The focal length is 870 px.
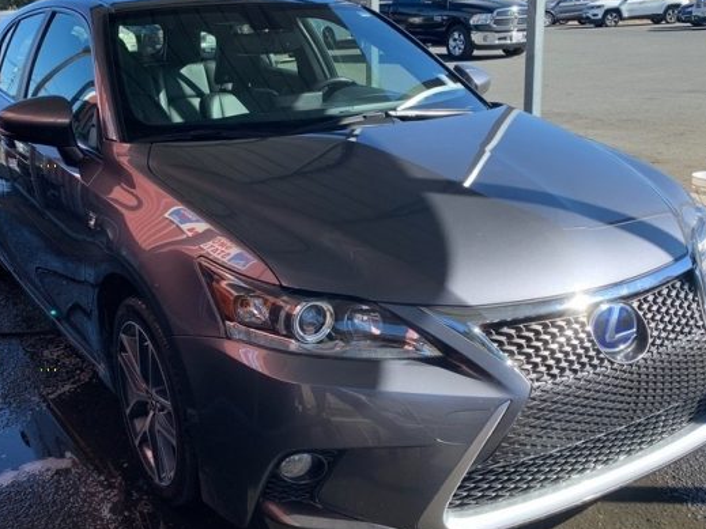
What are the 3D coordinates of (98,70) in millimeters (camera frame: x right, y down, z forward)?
(-1027, -784, 3494)

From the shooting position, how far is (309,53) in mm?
3994

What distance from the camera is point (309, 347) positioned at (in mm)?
2324

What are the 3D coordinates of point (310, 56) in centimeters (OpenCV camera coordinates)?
(-19, -94, 398)

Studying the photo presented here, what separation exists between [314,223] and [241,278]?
0.98 feet

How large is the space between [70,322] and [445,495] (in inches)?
80.0

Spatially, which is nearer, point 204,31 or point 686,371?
point 686,371

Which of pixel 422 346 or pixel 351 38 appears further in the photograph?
pixel 351 38

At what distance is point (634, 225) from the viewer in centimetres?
272

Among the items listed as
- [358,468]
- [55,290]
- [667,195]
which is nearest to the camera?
[358,468]

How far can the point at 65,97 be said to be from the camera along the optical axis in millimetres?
3726

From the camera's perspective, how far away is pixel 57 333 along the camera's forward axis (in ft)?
15.5

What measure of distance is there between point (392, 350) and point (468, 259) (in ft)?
1.14

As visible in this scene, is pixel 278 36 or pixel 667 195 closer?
pixel 667 195

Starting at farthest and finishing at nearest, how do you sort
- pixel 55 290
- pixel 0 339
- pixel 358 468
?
1. pixel 0 339
2. pixel 55 290
3. pixel 358 468

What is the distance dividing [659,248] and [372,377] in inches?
40.3

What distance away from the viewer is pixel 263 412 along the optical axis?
2.31 metres

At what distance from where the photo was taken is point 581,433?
2464 millimetres

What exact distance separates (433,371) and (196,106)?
5.68 ft

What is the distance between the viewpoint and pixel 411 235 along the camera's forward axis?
2.54 meters

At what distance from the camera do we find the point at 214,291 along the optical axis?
8.16 feet

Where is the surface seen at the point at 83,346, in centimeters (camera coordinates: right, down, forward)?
(-112, 34, 354)

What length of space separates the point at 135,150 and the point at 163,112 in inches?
12.4
